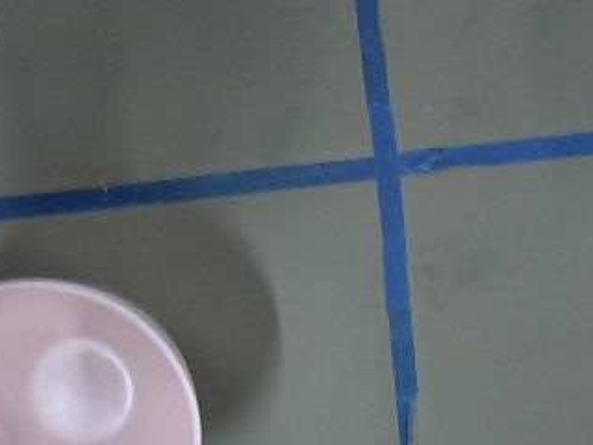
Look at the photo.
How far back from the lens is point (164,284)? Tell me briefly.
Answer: The distance between the lens and point (164,284) is 370 mm.
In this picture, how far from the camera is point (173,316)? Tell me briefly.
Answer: From the lens, point (173,316) is about 372 mm away.
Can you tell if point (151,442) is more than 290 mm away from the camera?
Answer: Yes
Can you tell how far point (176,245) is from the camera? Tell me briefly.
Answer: Point (176,245) appears at a camera distance of 367 mm.
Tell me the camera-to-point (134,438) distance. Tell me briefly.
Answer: The range from the camera to point (134,438) is 370 mm.
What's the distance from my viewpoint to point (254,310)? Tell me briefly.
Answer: Measured from the camera, point (254,310) is 370 mm away.
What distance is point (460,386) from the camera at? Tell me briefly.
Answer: Point (460,386) lies at roughly 371 mm from the camera.
